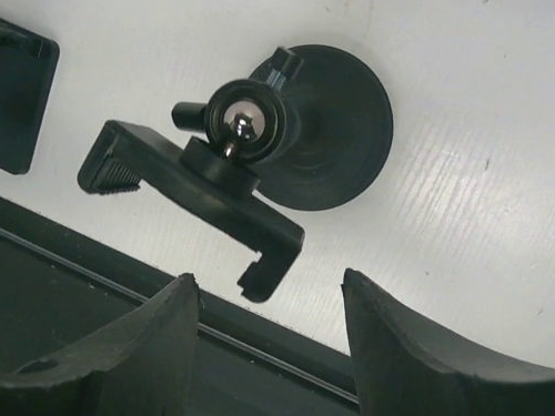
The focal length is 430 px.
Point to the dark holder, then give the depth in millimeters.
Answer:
(10, 92), 349 millimeters

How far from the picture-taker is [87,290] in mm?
367

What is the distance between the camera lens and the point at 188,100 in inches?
12.82

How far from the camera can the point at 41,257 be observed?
376mm

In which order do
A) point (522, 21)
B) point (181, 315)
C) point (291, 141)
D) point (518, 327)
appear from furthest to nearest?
point (518, 327) > point (522, 21) > point (291, 141) > point (181, 315)

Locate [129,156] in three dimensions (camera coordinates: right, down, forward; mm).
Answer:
(-45, -15, 132)

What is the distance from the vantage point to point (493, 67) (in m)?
0.280

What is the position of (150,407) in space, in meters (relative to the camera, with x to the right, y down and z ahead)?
(-0.027, 0.043, 0.090)

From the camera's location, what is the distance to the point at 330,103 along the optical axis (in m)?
0.291

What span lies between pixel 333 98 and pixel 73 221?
0.236 meters

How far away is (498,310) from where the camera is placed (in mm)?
299

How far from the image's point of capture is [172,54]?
32.3 centimetres

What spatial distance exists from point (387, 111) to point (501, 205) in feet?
0.324

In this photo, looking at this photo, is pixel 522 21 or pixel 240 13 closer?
pixel 522 21

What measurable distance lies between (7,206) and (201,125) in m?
0.305

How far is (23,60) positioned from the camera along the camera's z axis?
0.342m

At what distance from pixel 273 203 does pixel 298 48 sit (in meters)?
0.108
